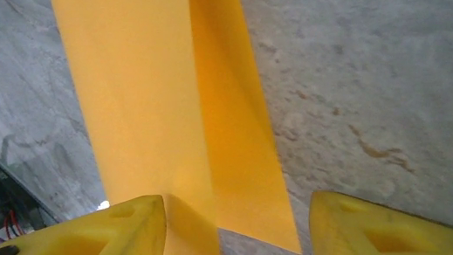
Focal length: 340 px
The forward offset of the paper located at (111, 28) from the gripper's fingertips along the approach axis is six centimetres.
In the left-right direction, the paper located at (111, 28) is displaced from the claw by five centimetres left.
